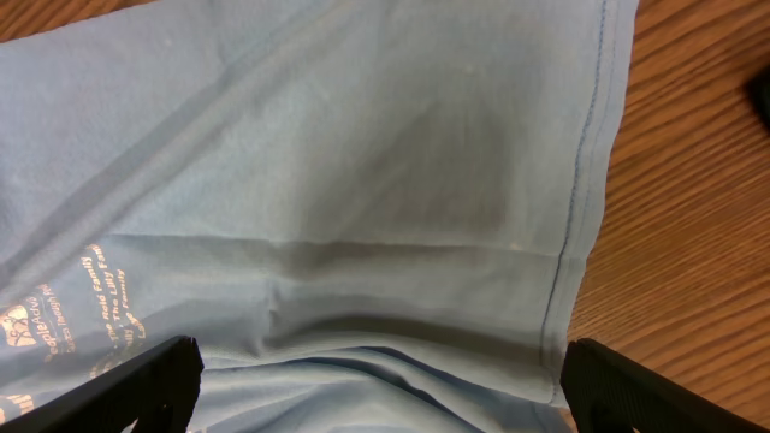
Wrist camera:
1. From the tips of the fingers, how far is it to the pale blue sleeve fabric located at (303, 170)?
The pale blue sleeve fabric located at (303, 170) is 12.1 cm away.
